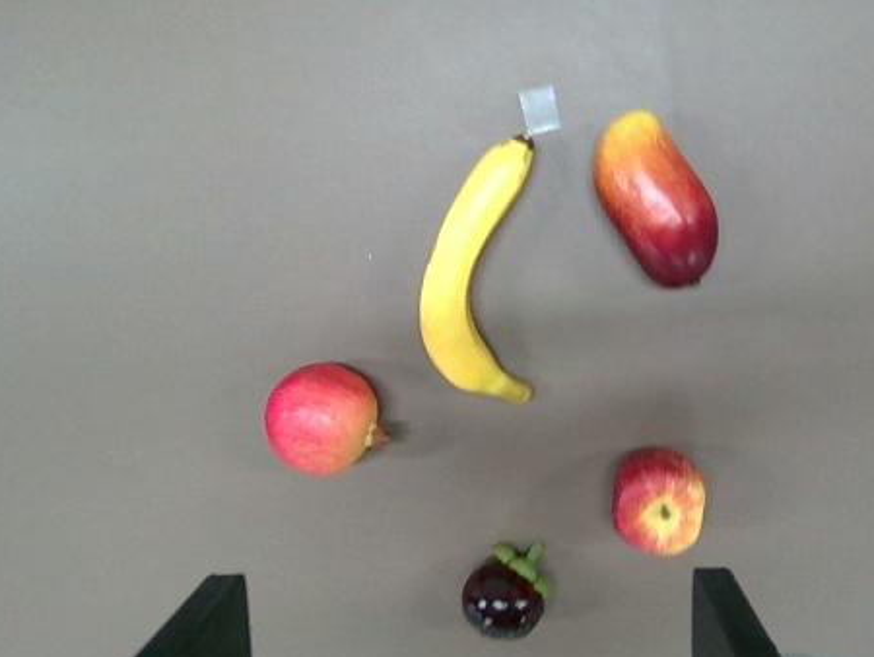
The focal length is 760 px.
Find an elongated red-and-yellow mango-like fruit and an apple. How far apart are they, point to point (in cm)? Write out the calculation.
Elongated red-and-yellow mango-like fruit: at (653, 193), depth ≈ 48.2 cm
Apple: at (661, 488), depth ≈ 51.1 cm
Offset in the image plane ≈ 19.6 cm
Depth offset = 51.1 - 48.2 = 2.9 cm
Distance = √(offset in the image plane² + depth offset²) = √(19.6² + 2.9²) = 19.8 cm
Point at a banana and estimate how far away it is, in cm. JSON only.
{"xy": [453, 343], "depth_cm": 52.6}
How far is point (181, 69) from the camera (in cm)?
53.7
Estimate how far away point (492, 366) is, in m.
0.544
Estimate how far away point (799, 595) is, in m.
0.585
